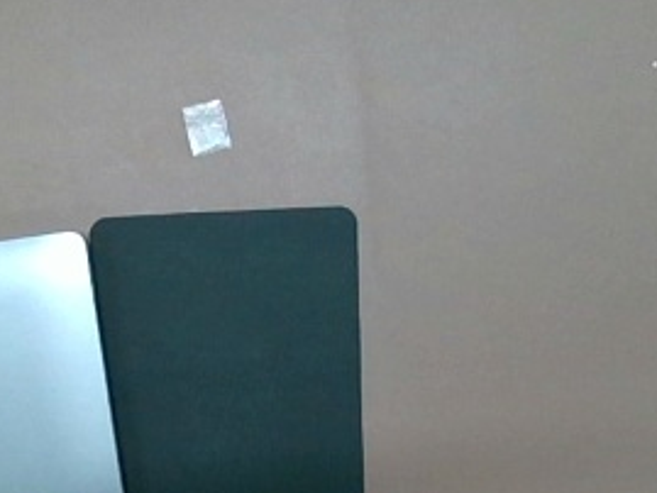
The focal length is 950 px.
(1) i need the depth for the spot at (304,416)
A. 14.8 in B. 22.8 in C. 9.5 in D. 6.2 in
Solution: B
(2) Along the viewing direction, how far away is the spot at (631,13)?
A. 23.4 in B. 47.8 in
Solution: A
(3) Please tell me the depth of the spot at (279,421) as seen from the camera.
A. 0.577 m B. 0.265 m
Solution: A
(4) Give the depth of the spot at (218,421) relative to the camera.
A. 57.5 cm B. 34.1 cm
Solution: A
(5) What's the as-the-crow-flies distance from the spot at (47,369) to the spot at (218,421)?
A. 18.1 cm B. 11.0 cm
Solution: B
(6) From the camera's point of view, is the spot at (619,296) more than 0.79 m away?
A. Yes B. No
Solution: B
